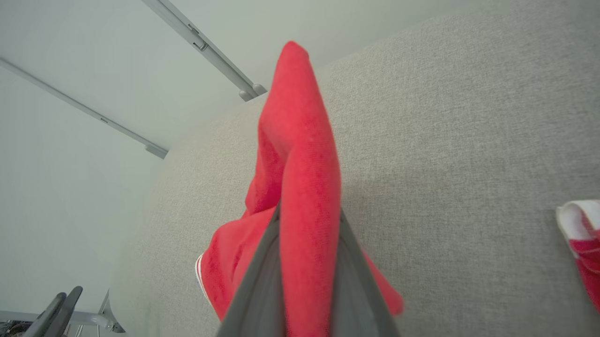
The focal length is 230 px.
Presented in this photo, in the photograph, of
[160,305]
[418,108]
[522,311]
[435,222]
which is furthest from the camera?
[160,305]

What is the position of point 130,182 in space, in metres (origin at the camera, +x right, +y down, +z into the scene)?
(-1.006, 0.087, 1.353)

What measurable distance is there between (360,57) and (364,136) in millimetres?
132

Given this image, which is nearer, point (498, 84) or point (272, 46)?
point (498, 84)

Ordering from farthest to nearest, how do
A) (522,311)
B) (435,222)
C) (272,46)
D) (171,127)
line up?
(171,127), (272,46), (435,222), (522,311)

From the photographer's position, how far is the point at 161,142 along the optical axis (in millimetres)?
1354

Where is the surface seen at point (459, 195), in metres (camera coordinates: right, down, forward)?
(0.110, 0.019, 0.158)

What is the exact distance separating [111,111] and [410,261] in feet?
4.83

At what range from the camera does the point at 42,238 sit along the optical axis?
3.328ft

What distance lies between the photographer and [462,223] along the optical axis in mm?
150

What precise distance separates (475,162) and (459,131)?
1.14 inches

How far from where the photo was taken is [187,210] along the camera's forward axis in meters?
0.38

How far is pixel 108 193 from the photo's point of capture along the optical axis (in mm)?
1275

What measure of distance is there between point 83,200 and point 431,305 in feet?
5.30

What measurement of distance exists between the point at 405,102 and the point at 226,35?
0.63 meters

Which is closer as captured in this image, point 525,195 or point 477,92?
point 525,195

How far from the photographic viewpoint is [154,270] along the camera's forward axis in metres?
0.38

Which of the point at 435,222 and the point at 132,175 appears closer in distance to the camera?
the point at 435,222

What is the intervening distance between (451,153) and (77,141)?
161.1 centimetres

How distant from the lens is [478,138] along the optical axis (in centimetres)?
16.6

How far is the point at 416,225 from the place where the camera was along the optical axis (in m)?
0.17

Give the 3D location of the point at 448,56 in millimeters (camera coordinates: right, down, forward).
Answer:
(141, -106, 216)

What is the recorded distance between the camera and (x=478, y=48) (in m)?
0.20
